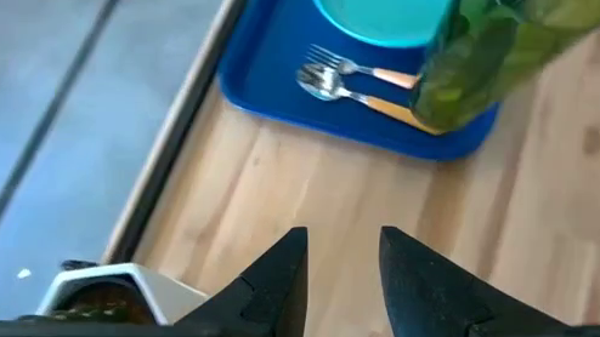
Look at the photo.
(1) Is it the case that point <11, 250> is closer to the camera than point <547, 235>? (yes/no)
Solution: no
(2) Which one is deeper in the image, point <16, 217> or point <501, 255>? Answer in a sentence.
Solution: It's point <16, 217>.
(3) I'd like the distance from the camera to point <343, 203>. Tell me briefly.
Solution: 46.4 cm, roughly.
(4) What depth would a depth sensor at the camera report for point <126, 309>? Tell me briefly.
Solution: Approximately 35.0 cm.
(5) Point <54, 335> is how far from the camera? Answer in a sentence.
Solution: Point <54, 335> sits about 3.5 cm away.
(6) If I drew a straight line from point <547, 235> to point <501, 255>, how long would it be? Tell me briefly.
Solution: Close to 5.2 cm.
